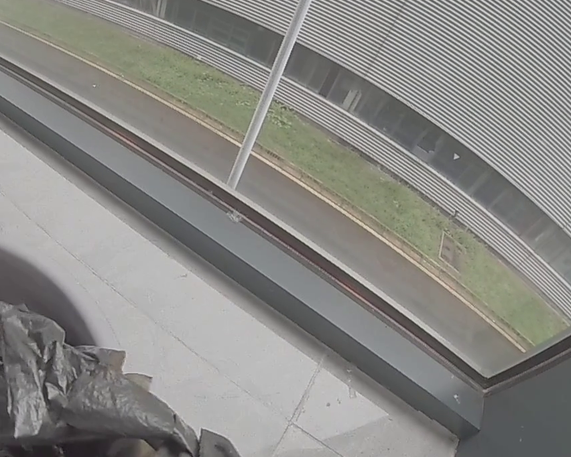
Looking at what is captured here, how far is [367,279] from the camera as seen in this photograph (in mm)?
521

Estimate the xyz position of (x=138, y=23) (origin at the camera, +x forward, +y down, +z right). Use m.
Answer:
(0.428, -0.298, -0.193)

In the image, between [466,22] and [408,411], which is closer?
[466,22]

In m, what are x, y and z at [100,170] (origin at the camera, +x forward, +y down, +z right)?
(0.481, -0.093, -0.278)

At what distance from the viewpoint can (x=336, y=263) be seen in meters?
0.52

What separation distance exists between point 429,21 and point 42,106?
23.46 inches

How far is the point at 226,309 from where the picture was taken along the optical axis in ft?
1.50

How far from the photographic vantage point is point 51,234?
407 millimetres

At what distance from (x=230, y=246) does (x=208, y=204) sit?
0.252 feet

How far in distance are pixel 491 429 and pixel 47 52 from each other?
3.124 ft

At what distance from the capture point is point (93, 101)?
531mm

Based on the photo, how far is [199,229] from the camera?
468 mm

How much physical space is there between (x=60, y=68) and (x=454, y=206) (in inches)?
26.13

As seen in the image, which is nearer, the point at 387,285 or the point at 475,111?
the point at 475,111

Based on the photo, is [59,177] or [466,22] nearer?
[466,22]

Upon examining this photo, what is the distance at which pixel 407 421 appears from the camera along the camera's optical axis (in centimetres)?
46.4

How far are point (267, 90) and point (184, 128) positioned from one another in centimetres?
15.0

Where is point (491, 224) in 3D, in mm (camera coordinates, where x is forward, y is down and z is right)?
(409, -8, 250)

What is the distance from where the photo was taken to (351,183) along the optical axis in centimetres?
45.6

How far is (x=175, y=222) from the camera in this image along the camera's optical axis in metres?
0.48

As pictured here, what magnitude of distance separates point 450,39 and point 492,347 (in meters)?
0.41
